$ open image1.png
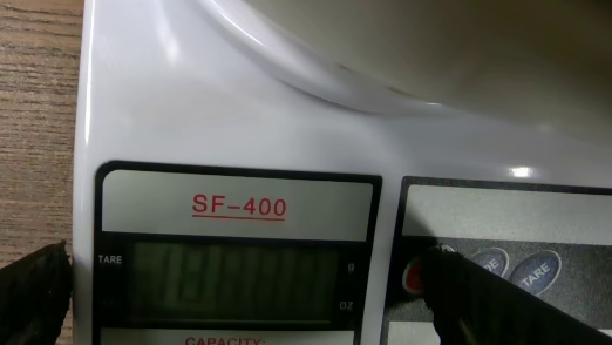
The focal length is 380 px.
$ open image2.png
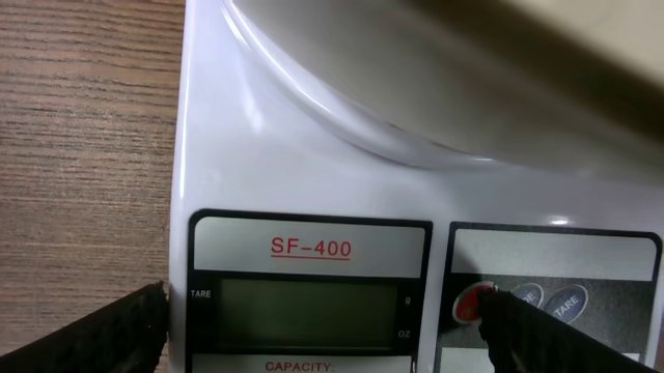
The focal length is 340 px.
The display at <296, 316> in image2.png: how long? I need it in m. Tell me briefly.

Measured end to end, the display at <296, 316> in image2.png is approximately 0.050 m.

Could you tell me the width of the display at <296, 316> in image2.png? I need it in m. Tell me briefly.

The span of the display at <296, 316> in image2.png from edge to edge is 0.020 m.

